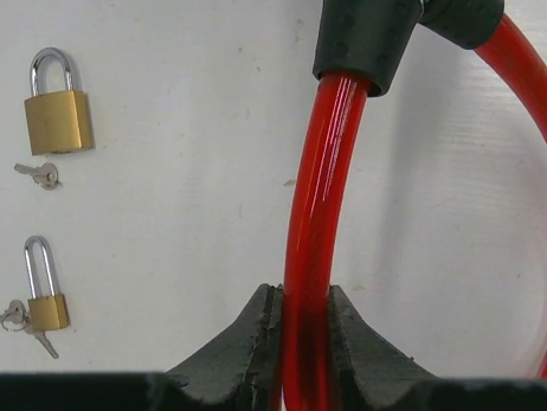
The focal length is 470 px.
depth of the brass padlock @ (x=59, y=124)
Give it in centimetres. ~31.6 cm
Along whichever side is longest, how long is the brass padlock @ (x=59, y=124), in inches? ~2.9 in
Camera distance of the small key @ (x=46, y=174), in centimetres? ~34.3 cm
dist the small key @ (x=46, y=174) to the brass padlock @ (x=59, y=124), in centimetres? ~4.8 cm
